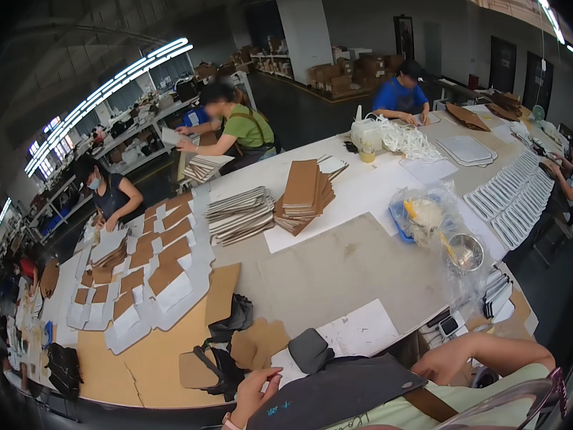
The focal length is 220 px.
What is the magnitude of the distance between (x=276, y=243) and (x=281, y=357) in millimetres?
478

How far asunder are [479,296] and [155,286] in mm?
1364

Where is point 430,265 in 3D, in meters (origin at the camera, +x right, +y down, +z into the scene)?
(0.519, 0.179, 0.657)

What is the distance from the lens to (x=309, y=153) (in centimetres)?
134.6

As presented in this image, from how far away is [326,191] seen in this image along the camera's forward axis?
3.160 feet

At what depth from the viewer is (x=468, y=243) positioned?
0.61m

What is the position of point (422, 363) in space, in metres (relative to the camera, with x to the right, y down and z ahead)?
(0.218, 0.237, 0.243)

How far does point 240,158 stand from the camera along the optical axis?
148.5cm

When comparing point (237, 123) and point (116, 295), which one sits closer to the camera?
point (116, 295)

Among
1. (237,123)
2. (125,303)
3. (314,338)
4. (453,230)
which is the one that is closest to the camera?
(314,338)

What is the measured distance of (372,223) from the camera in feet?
2.93

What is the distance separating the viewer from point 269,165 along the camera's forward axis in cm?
137.4

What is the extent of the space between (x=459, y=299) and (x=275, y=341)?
0.65m

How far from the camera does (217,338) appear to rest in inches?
26.94

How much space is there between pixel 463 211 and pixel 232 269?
109.8 centimetres

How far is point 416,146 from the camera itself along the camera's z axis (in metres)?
1.11

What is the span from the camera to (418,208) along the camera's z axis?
0.73 meters

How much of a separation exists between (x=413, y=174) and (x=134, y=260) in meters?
1.65

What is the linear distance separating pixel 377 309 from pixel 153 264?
1081 millimetres

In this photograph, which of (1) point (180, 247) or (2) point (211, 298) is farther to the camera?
(1) point (180, 247)

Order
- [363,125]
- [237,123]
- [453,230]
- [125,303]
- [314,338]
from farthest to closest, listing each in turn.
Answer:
[237,123] → [363,125] → [125,303] → [453,230] → [314,338]

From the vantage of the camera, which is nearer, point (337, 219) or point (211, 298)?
point (211, 298)

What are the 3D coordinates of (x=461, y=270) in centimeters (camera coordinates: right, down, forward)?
(56.9, 17.7, 53.6)
